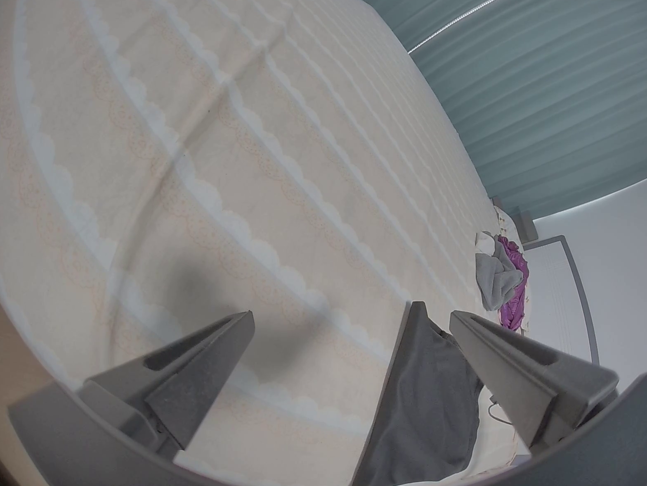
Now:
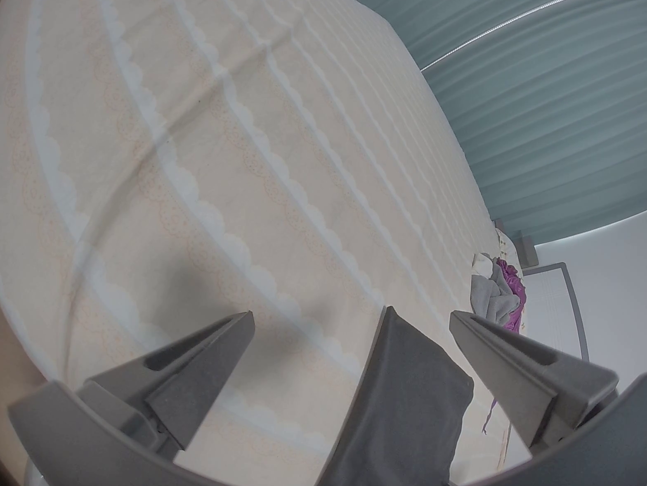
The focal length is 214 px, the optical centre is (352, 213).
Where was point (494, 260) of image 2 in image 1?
[496, 237]
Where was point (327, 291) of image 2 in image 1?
[350, 282]
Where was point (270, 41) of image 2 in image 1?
[266, 41]
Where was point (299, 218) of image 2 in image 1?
[317, 216]
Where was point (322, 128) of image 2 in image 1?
[327, 125]
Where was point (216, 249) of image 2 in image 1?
[246, 256]
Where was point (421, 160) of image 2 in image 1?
[419, 146]
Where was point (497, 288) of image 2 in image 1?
[500, 264]
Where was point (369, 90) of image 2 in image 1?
[364, 81]
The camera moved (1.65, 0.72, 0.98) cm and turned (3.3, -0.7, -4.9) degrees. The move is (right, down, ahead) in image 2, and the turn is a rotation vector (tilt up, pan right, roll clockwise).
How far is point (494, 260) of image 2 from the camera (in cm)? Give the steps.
Match in image 1: (496, 237)
Lens distortion: too large to triangulate
Depth by eye ≈ 64.1 cm
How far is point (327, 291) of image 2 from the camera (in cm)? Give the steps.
Match in image 1: (350, 282)
Lens distortion: small
With the camera's turn undone = (350, 282) rotated by (-3.3, 0.7, 4.9) degrees = (346, 296)
Shift in x = 346 - 327 = 19 px
Pixels from centre = 346 - 352 = -6 px
Depth = (focal length · move right - pixels from centre · move ahead) / shift = (214 · 1.65 - (-6) · 0.98) / 19 = (353.1 - (-5.88)) / 19 = 358.98 / 19 = 18.9 cm
